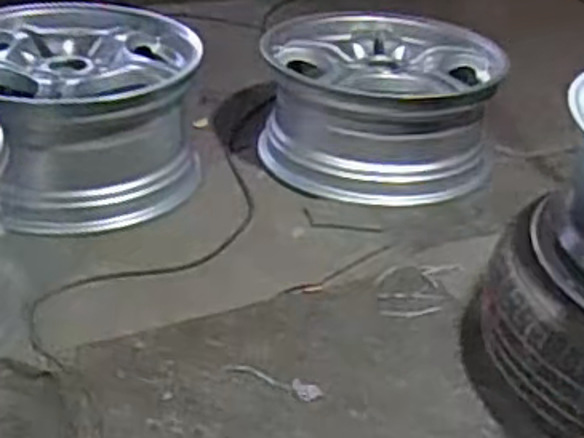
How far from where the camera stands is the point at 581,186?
1.130m

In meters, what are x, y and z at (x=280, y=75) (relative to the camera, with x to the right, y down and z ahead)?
(-0.020, -0.254, 1.609)

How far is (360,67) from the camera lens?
63.37 inches

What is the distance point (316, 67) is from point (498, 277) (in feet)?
2.060

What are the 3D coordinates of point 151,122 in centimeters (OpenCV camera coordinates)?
(-23.0, -15.8, 148.4)

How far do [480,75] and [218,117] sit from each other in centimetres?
52.0

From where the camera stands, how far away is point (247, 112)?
1.806 meters

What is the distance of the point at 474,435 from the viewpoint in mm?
1084

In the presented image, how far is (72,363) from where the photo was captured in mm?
1172

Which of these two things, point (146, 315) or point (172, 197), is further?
point (172, 197)

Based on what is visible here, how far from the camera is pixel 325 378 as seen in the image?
1.154 meters

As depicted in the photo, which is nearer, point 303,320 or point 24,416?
point 24,416

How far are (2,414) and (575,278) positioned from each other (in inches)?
27.51

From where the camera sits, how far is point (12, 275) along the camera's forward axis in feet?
4.148

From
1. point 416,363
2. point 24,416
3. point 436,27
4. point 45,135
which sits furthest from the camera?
point 436,27

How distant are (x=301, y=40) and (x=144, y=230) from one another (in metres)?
0.501

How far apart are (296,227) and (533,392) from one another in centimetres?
53.4

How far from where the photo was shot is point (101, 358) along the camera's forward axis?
118.4 cm

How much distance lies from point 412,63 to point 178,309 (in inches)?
25.80

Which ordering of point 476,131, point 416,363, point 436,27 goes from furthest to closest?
point 436,27, point 476,131, point 416,363

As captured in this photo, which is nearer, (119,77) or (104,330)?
(104,330)

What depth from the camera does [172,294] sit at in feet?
4.346

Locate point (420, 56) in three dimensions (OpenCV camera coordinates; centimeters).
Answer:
(23.5, -29.8, 165.6)
